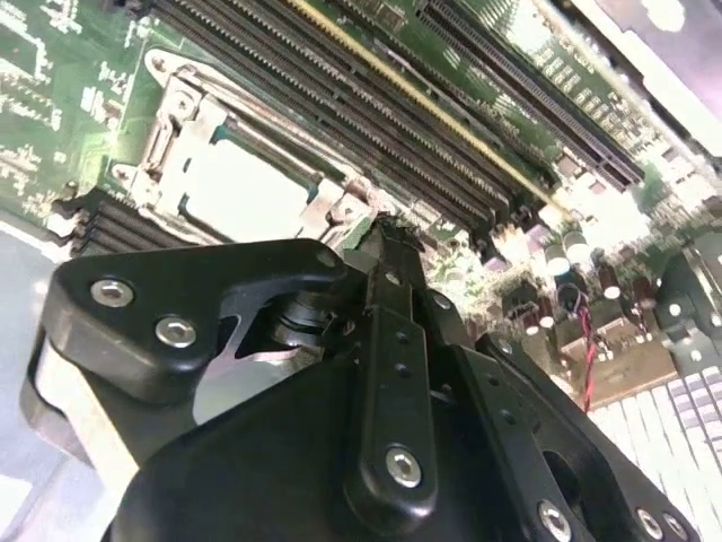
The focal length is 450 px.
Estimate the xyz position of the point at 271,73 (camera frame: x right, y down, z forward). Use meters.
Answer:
(-0.028, -0.063, 0.144)

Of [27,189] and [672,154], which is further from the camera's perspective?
[27,189]

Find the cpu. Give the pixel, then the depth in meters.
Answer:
(243, 192), 0.171 meters

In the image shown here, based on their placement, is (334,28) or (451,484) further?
(334,28)

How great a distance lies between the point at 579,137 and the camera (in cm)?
13.7

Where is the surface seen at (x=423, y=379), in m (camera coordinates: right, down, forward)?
(0.012, 0.020, 0.082)

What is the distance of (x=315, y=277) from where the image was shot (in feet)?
0.346

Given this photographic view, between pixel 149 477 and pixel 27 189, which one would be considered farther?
pixel 27 189

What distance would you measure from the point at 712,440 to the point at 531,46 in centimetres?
14.0

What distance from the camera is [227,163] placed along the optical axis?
0.164 m

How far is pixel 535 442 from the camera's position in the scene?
79 millimetres

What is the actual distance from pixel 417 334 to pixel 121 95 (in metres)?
0.141

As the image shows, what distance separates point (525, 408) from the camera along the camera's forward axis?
99 millimetres

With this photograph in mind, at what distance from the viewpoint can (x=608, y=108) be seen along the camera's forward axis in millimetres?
138

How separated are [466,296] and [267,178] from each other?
0.332 feet

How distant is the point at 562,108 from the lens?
130mm

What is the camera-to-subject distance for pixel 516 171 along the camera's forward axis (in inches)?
5.95

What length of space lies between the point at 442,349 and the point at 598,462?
0.037 metres
